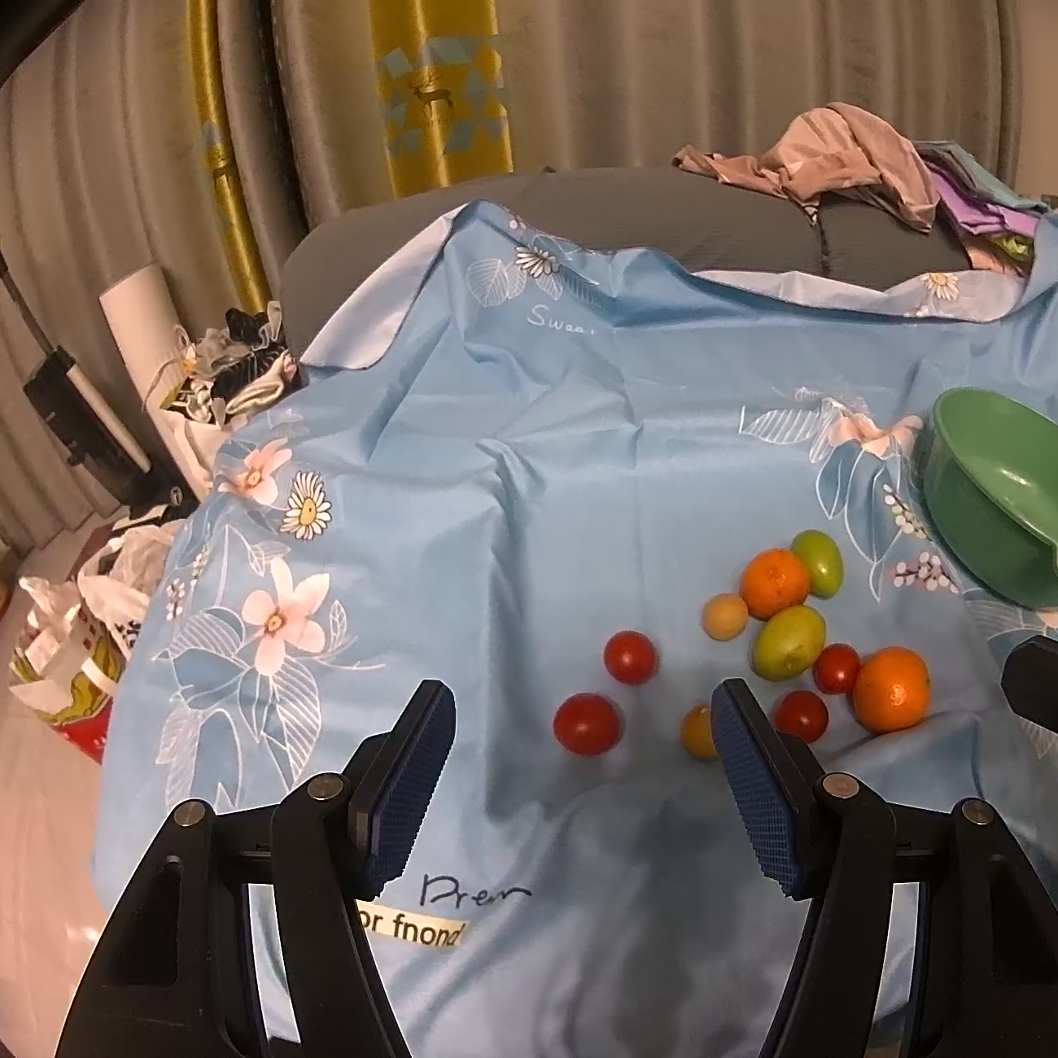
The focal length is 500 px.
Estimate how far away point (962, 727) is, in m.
0.19
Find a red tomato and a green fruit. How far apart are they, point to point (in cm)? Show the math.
Red tomato: at (628, 655), depth ≈ 25.5 cm
Green fruit: at (791, 640), depth ≈ 24.2 cm
Offset in the image plane ≈ 8.5 cm
Depth offset = 25.5 - 24.2 = 1.3 cm
Distance = √(offset in the image plane² + depth offset²) = √(8.5² + 1.3²) = 8.6 cm
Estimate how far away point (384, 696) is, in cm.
26.4
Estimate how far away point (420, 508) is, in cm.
33.9
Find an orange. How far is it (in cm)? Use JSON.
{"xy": [890, 696], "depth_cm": 20.6}
